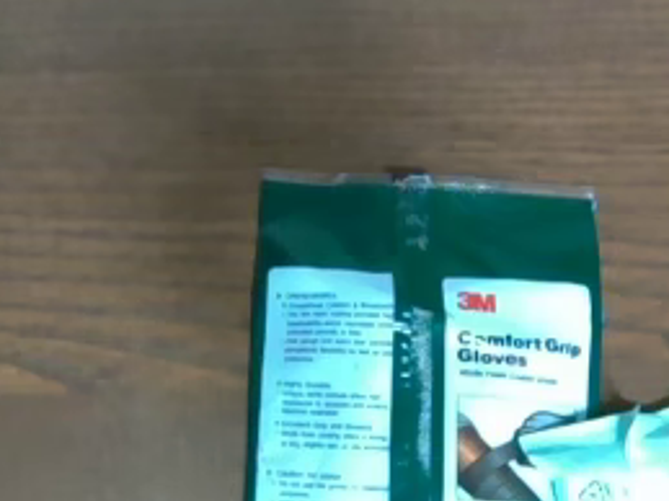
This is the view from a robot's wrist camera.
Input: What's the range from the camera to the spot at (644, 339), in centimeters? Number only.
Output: 35.2
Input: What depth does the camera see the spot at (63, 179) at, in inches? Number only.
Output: 13.9
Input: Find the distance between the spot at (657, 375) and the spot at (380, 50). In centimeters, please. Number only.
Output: 18.0
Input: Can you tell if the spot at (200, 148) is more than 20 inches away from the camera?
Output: No.
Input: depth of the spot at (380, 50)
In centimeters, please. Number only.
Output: 38.1
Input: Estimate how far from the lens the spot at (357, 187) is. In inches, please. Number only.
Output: 14.1
